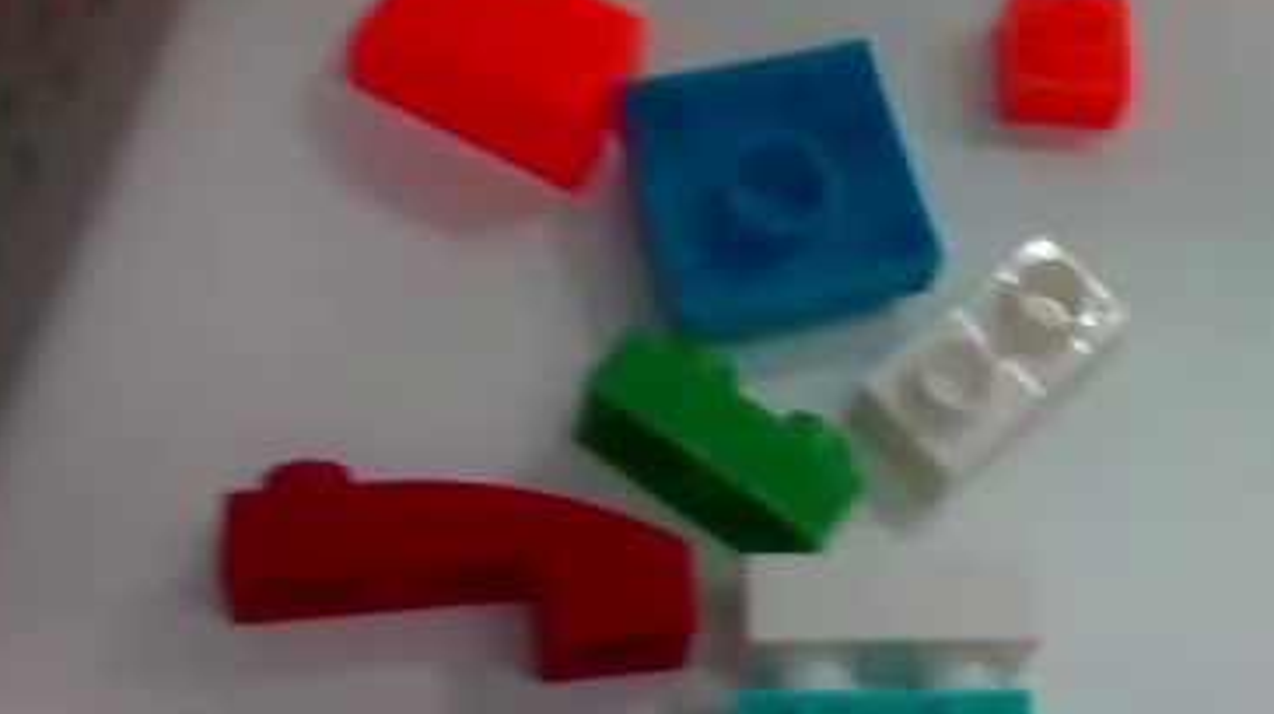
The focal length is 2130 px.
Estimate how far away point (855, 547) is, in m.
0.24
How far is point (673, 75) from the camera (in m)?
0.26
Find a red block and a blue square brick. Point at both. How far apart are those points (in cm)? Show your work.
Red block: at (491, 47), depth ≈ 24.8 cm
Blue square brick: at (778, 194), depth ≈ 25.2 cm
Offset in the image plane ≈ 3.7 cm
Depth offset = 25.2 − 24.8 = 0.4 cm
Distance = √(offset in the image plane² + depth offset²) = √(3.7² + 0.4²) = 3.7 cm
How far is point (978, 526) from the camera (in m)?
0.24
